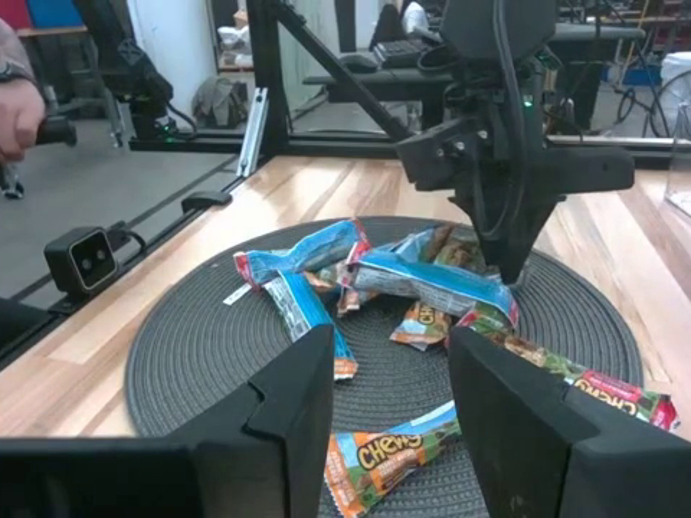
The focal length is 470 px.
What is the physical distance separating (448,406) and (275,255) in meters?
0.225

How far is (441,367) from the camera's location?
31.1 cm

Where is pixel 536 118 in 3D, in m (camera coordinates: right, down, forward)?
(0.123, -0.091, 0.300)

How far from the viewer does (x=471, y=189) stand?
0.327 meters

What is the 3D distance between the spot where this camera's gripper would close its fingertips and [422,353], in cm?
22.5

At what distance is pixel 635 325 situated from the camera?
1.128ft

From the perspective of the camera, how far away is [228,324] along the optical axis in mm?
365

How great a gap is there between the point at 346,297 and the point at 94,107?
562.0 centimetres

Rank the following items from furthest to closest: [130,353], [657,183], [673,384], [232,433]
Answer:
[657,183]
[130,353]
[673,384]
[232,433]

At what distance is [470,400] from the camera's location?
0.299 feet

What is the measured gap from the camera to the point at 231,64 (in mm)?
5282

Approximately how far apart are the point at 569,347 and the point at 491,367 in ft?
0.909

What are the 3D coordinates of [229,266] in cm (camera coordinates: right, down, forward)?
(-11.4, 0.8, 46.1)

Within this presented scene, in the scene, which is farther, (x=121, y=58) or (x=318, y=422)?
(x=121, y=58)

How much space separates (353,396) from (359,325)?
0.251ft

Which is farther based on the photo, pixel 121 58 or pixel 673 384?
pixel 121 58

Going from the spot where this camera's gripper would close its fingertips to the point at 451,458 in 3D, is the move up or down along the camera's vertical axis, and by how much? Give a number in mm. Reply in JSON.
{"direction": "down", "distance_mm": 88}

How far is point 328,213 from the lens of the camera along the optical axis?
0.579 metres

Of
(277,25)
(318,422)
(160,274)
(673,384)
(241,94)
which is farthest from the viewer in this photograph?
(241,94)

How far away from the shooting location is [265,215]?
0.585m

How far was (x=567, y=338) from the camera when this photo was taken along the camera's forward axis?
1.084ft

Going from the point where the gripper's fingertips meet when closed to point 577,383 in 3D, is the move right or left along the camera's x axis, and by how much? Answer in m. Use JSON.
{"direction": "right", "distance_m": 0.127}

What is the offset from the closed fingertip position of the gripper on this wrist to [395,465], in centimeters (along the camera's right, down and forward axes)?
(1.3, 8.6, 12.7)

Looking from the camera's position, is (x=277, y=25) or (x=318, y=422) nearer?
(x=318, y=422)

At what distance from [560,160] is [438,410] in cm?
16.8

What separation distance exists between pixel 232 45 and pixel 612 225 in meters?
5.441

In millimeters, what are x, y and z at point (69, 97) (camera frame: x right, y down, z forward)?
(-2702, -1586, 4577)
